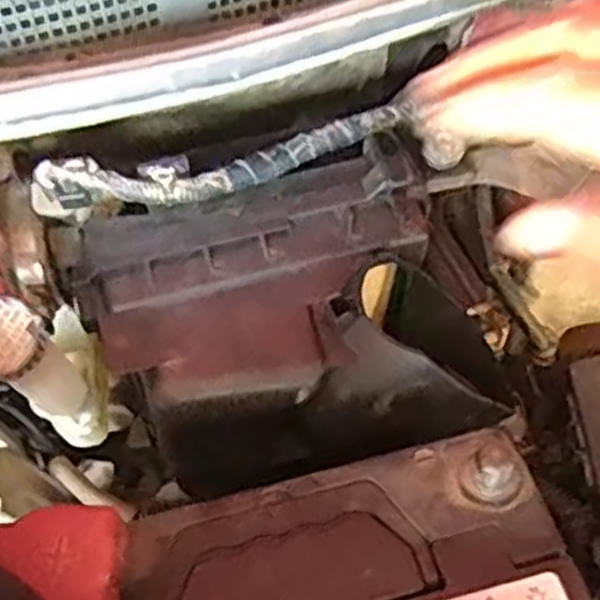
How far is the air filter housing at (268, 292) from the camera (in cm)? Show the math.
Edge pixels: (85, 315), (429, 212)
Actual size ~ 18.2 cm
Apparent size = sqrt((429 - 85)**2 + (315 - 212)**2) = 359 px
Focal length ~ 860 px
Depth = focal length * actual size / apparent size = 860 * 18.2 / 359 = 43.6 cm
